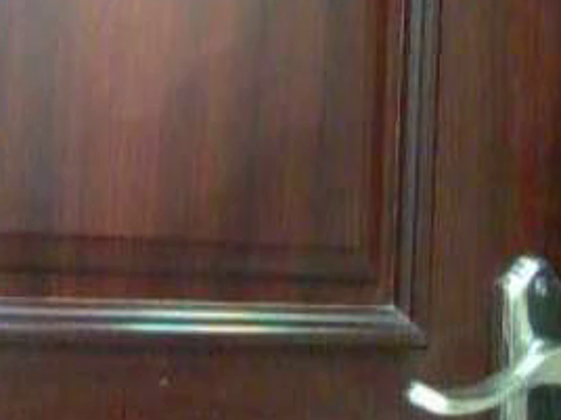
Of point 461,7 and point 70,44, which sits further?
point 461,7

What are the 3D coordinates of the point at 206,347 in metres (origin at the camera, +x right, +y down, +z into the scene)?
(-0.045, 0.063, 0.410)

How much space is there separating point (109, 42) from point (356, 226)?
174 mm

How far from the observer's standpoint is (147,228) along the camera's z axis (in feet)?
1.322

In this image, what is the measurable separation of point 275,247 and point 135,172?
0.093 meters

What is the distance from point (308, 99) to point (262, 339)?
0.114 m

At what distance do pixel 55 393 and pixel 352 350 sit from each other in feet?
0.605

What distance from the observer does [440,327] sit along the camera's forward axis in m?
0.456

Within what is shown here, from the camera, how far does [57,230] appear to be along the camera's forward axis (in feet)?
1.267

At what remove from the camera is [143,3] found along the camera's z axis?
0.407 m

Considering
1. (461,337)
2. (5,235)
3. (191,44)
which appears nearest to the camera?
(5,235)

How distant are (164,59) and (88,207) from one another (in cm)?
8.0

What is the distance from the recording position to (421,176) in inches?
17.94

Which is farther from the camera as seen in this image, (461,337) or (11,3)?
(461,337)

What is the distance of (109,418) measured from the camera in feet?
1.282

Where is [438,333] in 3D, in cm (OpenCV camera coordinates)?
(9.8, 6.0, 45.6)

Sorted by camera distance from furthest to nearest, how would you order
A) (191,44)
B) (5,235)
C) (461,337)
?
(461,337) → (191,44) → (5,235)

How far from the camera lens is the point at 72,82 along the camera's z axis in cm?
39.2

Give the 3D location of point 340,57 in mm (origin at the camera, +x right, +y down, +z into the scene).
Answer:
(34, -70, 443)

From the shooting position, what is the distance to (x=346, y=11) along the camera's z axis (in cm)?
44.5

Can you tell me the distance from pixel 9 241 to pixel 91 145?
6.4 centimetres

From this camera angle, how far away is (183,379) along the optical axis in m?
0.405
